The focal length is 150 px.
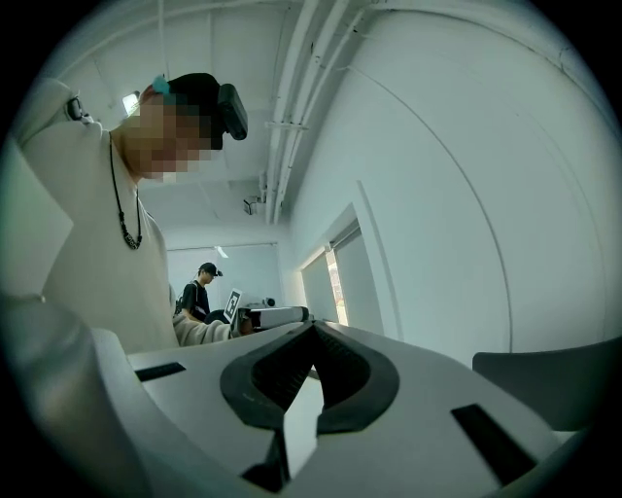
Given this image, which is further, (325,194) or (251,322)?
(325,194)

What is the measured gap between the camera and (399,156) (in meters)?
0.568

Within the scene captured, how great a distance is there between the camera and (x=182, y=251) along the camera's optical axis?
2.262m

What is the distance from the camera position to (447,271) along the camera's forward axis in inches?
16.51

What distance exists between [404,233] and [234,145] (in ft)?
8.283

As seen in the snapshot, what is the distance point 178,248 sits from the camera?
7.302 ft

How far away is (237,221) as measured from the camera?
109.31 inches

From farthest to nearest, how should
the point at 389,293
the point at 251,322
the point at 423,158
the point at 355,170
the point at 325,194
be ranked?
the point at 325,194
the point at 355,170
the point at 389,293
the point at 423,158
the point at 251,322

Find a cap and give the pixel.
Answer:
(207, 268)

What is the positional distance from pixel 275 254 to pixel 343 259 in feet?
5.934

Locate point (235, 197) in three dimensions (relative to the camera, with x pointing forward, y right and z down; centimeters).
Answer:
(286.1, -166.4, -109.7)

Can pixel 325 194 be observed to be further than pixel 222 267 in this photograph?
No

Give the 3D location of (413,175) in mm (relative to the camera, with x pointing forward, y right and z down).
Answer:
(523, 437, -317)

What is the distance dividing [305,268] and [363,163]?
6.762 feet

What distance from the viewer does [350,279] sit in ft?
4.237

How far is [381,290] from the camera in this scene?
70.4 cm

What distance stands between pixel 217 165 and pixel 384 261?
288.8cm

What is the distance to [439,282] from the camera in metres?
0.447
